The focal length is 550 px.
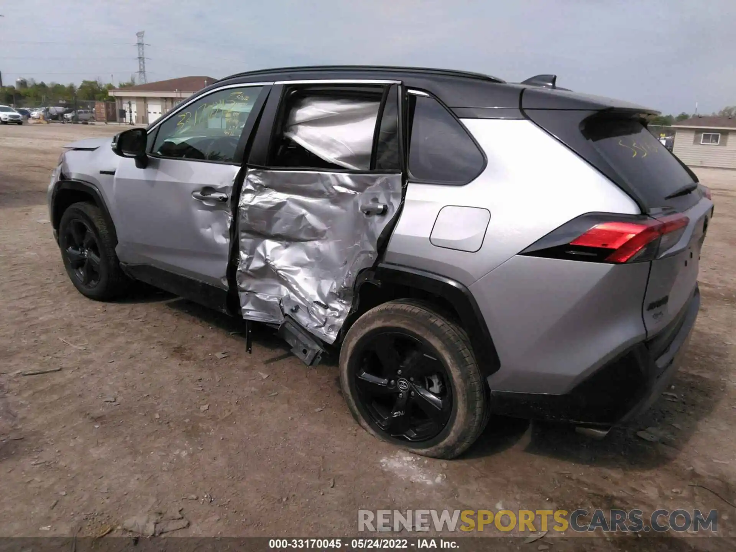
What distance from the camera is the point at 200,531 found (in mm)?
2346

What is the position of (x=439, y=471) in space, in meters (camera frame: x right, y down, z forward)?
(0.36, 0.99, 2.79)

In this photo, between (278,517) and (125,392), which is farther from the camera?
(125,392)

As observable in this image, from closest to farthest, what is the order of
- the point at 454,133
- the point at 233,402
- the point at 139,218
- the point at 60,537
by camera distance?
1. the point at 60,537
2. the point at 454,133
3. the point at 233,402
4. the point at 139,218

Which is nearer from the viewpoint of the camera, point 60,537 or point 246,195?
point 60,537

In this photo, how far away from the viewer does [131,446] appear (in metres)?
2.87

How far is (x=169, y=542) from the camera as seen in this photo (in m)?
2.28

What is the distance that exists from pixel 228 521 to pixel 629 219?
2116 mm

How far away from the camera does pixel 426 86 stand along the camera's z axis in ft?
9.26

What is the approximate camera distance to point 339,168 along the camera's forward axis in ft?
10.4

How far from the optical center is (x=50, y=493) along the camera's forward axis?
250cm

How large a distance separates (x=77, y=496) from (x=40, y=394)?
107cm

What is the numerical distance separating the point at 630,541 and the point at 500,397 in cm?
80

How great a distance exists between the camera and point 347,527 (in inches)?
95.3

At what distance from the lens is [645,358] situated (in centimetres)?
237

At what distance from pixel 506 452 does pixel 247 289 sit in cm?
186

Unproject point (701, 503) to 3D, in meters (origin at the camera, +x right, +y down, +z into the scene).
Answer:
(1.59, 1.08, 2.62)

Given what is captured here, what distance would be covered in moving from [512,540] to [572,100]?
6.45ft

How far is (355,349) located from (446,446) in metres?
0.68

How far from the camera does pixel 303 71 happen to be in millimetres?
3447

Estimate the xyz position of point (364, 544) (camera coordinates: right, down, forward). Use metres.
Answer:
(-0.02, 1.14, 2.34)

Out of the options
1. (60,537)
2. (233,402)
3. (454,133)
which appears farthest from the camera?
(233,402)

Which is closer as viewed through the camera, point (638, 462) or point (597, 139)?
point (597, 139)
